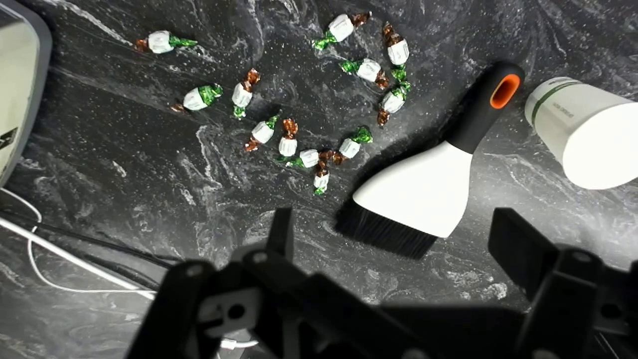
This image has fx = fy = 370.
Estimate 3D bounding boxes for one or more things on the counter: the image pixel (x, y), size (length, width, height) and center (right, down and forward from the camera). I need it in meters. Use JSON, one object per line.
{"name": "wrapped candy", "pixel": [161, 42], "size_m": [0.063, 0.020, 0.015], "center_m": [-0.158, -0.140, 0.371]}
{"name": "wrapped candy", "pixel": [395, 99], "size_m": [0.051, 0.021, 0.015], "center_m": [0.080, -0.087, 0.407]}
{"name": "wrapped candy", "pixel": [350, 146], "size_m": [0.068, 0.023, 0.015], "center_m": [0.033, -0.037, 0.440]}
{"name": "wrapped candy", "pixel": [321, 180], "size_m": [0.049, 0.016, 0.019], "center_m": [0.003, -0.001, 0.463]}
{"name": "white hand brush", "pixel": [418, 200], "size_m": [0.274, 0.136, 0.033], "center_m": [0.141, -0.014, 0.445]}

